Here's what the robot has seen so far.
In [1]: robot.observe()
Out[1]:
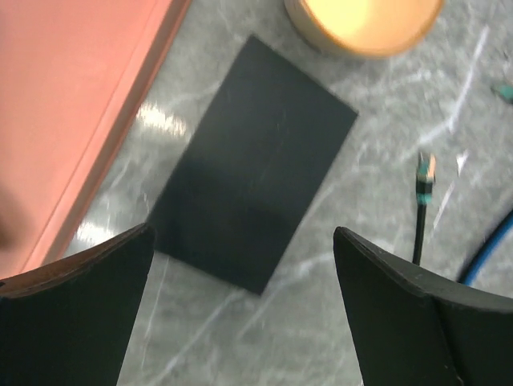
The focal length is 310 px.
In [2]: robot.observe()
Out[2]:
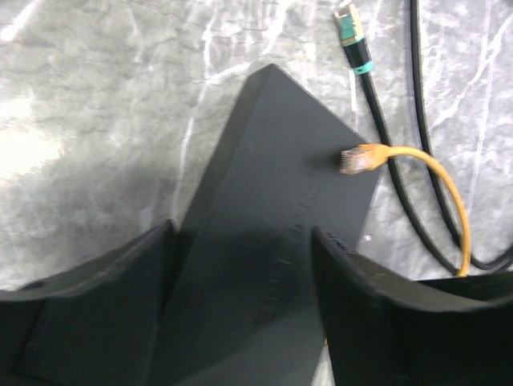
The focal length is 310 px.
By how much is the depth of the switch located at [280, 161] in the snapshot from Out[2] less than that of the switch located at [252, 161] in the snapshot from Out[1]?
6.3 cm
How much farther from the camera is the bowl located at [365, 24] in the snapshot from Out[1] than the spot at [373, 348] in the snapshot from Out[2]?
12.4 cm
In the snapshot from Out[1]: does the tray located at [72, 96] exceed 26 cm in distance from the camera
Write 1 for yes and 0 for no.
0
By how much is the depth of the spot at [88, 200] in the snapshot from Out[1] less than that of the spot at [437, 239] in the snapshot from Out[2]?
6.8 cm
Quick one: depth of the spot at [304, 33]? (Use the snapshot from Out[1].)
approximately 21.9 cm
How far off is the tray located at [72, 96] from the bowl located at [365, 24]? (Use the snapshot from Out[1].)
approximately 18.7 cm
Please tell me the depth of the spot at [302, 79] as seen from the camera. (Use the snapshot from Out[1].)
approximately 22.0 cm
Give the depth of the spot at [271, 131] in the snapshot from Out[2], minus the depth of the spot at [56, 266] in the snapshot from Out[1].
6.0 cm
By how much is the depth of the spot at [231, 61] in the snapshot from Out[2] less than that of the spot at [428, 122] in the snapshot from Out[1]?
11.7 cm
